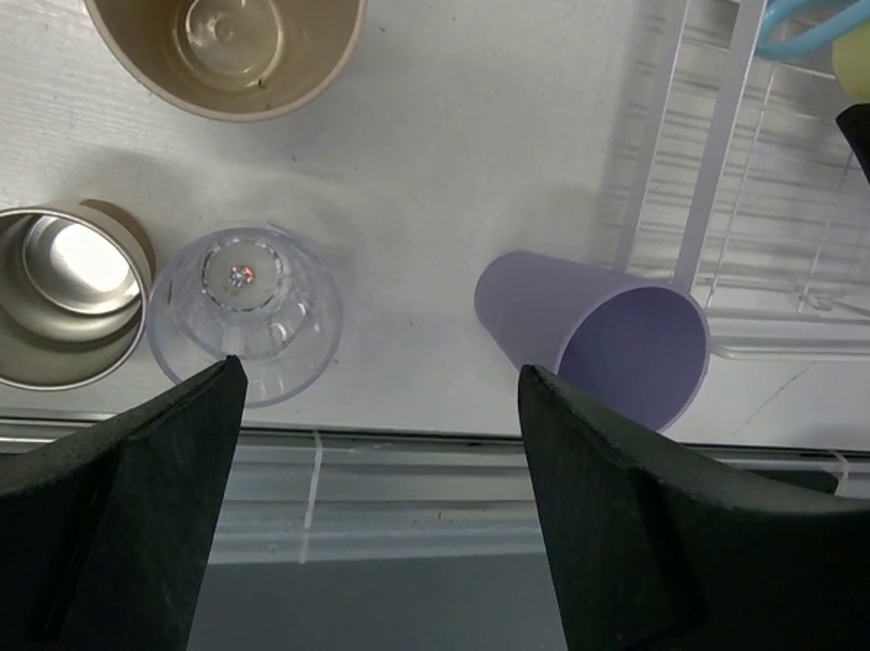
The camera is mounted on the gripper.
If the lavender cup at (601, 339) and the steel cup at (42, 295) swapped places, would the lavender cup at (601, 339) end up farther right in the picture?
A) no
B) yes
A
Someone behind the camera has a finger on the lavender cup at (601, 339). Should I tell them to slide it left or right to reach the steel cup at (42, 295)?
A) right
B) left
B
